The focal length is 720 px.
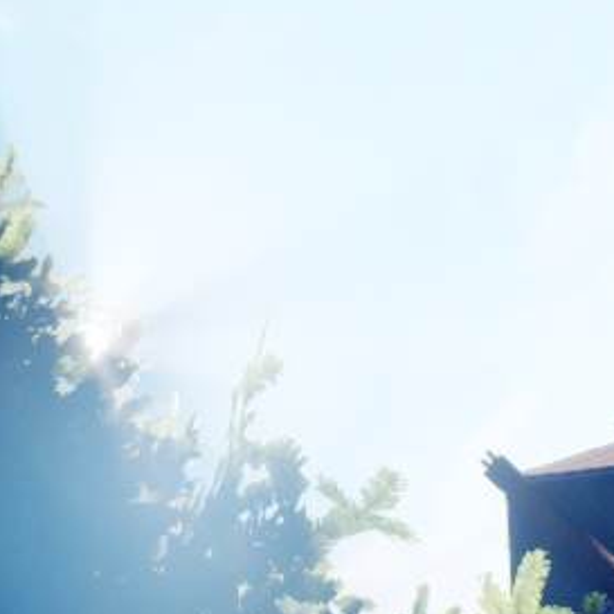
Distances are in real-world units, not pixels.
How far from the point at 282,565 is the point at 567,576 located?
1195 inches

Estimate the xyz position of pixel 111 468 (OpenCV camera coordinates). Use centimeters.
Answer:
(-89, 74, 311)

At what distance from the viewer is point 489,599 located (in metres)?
3.22

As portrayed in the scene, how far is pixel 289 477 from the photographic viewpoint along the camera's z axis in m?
2.14

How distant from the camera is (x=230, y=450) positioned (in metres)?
2.38

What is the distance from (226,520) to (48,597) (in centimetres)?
128

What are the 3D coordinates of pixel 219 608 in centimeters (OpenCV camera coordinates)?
(-27, 92, 206)

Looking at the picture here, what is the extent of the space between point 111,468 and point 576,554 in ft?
93.8

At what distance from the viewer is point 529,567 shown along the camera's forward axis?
3284 millimetres

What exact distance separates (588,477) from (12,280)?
1110 inches

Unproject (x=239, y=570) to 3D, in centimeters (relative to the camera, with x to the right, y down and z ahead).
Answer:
(-21, 80, 208)

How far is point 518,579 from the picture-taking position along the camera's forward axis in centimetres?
326

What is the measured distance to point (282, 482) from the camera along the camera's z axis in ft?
7.02

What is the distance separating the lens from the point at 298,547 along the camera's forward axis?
6.81 ft

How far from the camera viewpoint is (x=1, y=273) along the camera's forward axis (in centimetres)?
380

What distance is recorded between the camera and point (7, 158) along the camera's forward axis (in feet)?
23.1

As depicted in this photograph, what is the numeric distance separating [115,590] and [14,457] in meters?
0.74
